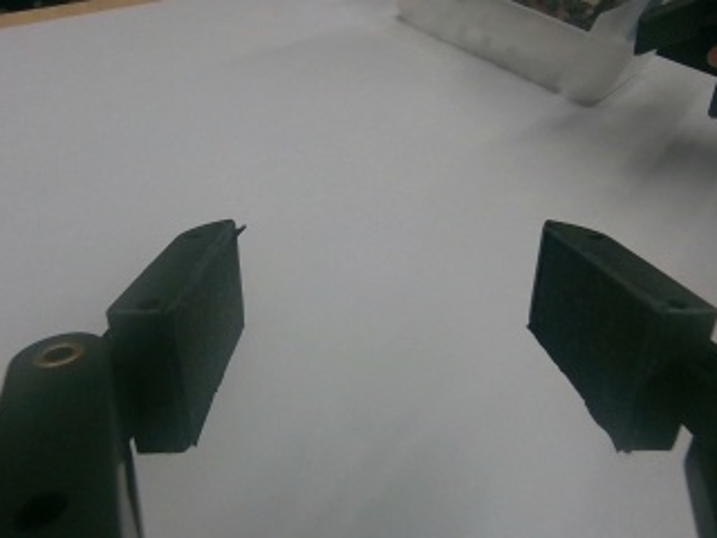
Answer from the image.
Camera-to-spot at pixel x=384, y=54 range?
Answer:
~0.409 m
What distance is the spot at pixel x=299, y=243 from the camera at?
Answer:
~0.236 m
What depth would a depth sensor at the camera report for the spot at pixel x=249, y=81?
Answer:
~0.342 m
